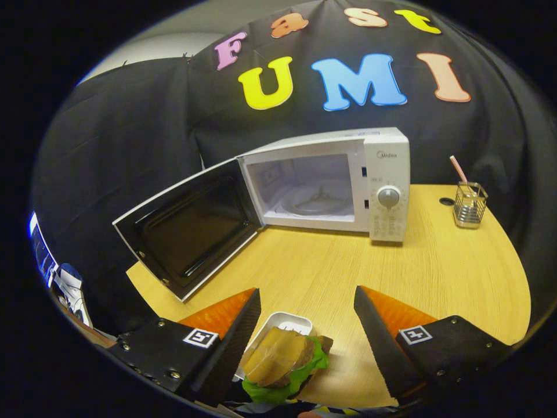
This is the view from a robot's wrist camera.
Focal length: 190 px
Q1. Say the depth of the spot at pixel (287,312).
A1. 11.4 in.

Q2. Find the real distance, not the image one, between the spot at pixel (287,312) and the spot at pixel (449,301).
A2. 11.4 in.

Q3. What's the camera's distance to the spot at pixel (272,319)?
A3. 9.5 in.

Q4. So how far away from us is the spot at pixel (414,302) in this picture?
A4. 8.4 in.

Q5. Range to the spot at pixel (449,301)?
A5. 7.0 in.

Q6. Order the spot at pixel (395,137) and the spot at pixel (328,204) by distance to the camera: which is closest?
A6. The spot at pixel (395,137).

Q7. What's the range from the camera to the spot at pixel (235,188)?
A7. 18.7 in.

